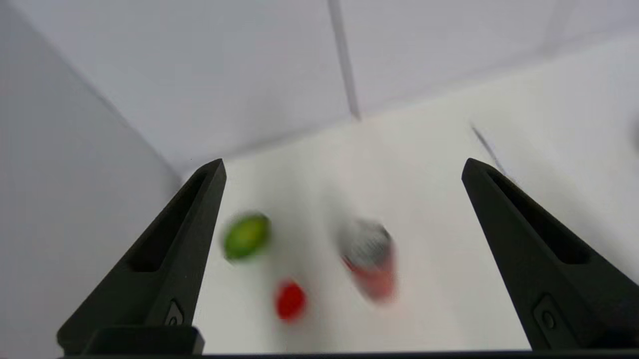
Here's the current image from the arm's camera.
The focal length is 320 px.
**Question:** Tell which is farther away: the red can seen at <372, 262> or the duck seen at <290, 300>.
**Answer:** the duck

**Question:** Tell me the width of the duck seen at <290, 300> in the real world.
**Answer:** 2 in

